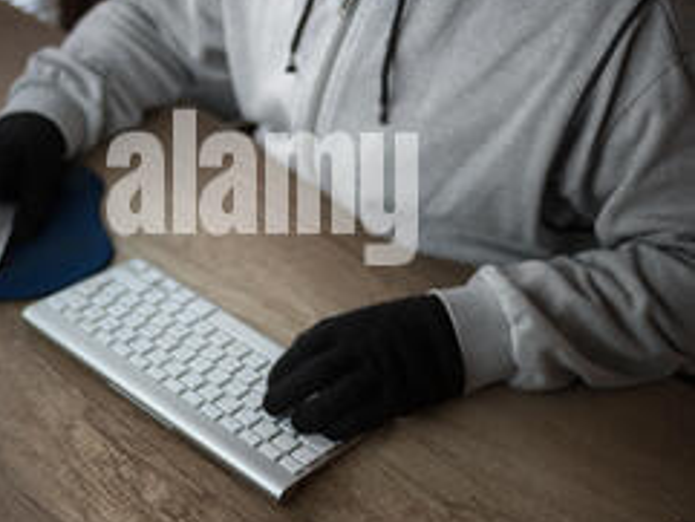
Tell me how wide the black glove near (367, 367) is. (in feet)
0.3

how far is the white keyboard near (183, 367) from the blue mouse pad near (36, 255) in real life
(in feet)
0.7

